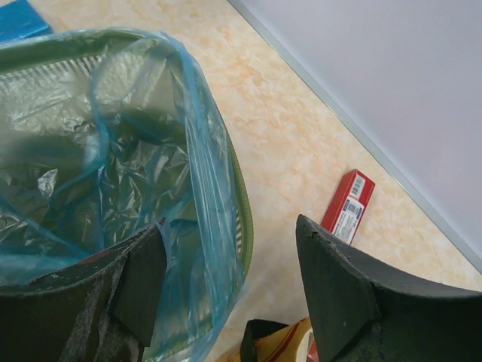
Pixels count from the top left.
If the image were rotated 180 degrees, which side would the white label located at (349, 219) be on, left or right? -> left
Nudging the white label located at (349, 219) sideways with fingers on its left side in the camera's view: away from the gripper or toward the gripper? -> away from the gripper
